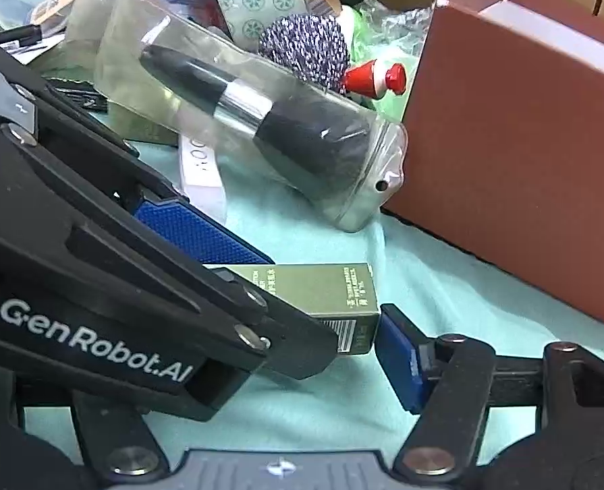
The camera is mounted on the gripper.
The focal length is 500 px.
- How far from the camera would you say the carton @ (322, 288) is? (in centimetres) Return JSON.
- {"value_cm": 14.8}
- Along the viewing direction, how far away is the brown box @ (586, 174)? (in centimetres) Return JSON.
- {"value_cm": 17.7}
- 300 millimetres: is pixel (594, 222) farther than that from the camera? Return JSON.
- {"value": false}
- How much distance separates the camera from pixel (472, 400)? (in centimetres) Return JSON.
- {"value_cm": 7.8}
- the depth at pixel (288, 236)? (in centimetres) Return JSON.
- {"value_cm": 21.7}
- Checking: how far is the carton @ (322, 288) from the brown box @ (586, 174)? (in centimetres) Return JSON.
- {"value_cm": 11.8}
